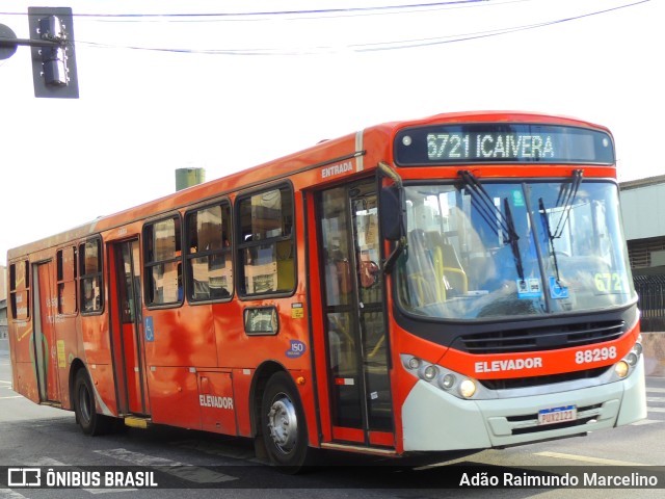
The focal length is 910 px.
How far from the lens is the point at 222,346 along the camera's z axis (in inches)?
408

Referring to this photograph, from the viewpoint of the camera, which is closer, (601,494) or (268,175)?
(601,494)

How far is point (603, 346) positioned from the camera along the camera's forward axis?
7562 millimetres

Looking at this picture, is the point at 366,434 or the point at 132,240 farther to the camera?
the point at 132,240

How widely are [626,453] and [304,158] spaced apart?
445 cm

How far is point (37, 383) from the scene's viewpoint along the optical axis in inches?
639

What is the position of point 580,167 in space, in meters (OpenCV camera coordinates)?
(2.19, -0.72, 8.05)

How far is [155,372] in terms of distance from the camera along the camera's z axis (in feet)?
39.8

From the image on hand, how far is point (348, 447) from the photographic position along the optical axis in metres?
8.06

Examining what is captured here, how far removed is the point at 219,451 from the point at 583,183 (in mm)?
5947

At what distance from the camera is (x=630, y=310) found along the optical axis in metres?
7.89

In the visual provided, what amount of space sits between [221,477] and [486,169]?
13.9ft

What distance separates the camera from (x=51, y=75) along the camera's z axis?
1213 centimetres

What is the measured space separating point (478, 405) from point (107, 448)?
23.2 ft

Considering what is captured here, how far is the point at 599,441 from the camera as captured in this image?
10.3 m

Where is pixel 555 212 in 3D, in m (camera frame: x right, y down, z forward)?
(1.89, -0.31, 7.75)

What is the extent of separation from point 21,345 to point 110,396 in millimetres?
4459

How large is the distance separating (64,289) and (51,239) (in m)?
1.05

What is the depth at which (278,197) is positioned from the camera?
9273 millimetres

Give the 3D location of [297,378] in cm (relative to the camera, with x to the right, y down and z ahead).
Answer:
(-34, 126, 888)

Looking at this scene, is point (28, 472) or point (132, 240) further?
point (132, 240)

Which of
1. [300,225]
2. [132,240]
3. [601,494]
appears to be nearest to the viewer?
[601,494]

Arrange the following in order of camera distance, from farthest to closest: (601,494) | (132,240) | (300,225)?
(132,240) → (300,225) → (601,494)
